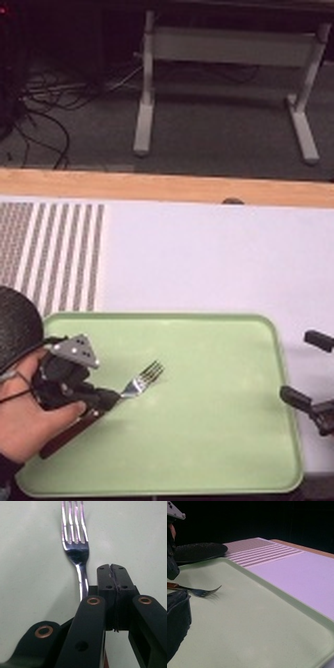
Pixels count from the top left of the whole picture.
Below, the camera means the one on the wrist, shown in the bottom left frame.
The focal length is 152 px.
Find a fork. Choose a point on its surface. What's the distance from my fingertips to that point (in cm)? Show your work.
Where the fingertips would meet: pixel (113, 587), depth ≈ 11.2 cm
Fork: pixel (76, 552), depth ≈ 14.5 cm
Ahead = object depth − fingertip depth = 14.5 − 11.2 = 3.3 cm
Right of the fingertips ≈ -3.3 cm
Down from the fingertips ≈ -3.2 cm
Distance = √(ahead² + right² + down²) = √(3.3² + (-3.3)² + (-3.2)²) = 5.7 cm
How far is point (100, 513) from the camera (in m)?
0.169
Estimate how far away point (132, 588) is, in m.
0.083
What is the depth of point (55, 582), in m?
0.131
